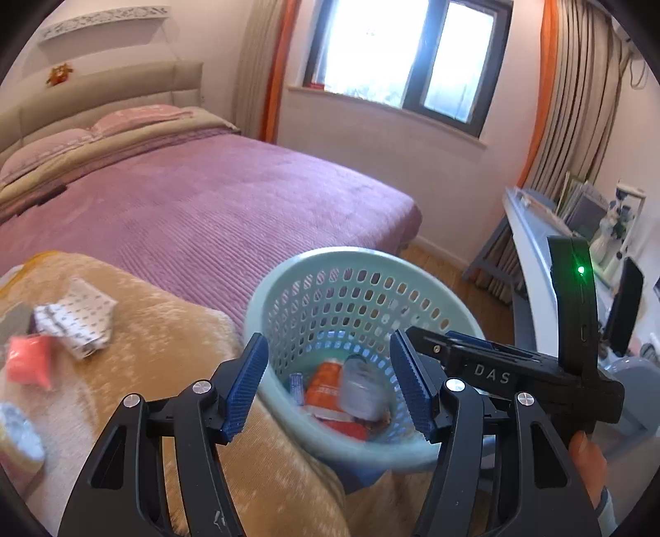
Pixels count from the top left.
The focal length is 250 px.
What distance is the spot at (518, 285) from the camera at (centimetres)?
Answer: 140.2 cm
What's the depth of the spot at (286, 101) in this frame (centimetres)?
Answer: 184.6 cm
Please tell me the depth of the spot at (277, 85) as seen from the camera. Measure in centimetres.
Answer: 174.0 cm
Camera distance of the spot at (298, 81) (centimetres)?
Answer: 172.2 cm
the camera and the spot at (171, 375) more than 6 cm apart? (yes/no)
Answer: Yes
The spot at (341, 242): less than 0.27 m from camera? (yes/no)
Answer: No
